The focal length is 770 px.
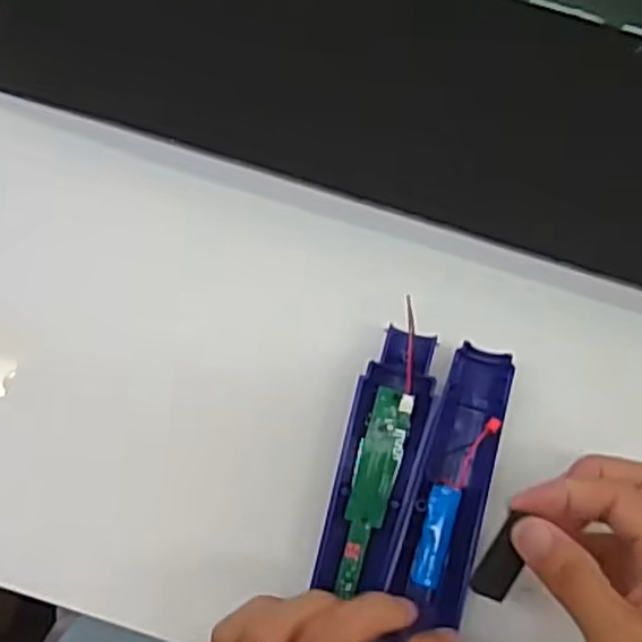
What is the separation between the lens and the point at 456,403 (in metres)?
0.38

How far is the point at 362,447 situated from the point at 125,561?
0.17 metres

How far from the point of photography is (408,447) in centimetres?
37.8

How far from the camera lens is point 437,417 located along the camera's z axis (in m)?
0.38

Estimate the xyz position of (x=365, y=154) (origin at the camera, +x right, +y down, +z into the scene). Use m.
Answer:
(0.033, -0.114, 0.550)

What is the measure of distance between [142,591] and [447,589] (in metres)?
0.19

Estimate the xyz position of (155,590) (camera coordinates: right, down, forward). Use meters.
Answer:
(-0.097, 0.162, 0.448)

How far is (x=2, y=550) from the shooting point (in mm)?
439

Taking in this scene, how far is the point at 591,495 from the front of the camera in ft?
1.05

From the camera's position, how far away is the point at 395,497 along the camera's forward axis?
14.65 inches

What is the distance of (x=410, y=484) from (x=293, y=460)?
10.2 cm

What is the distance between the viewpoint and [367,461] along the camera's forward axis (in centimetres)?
37.9

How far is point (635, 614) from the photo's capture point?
286 mm

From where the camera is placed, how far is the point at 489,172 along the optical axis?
53.4 cm

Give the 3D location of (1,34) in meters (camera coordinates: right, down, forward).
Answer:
(-0.170, -0.151, 0.436)
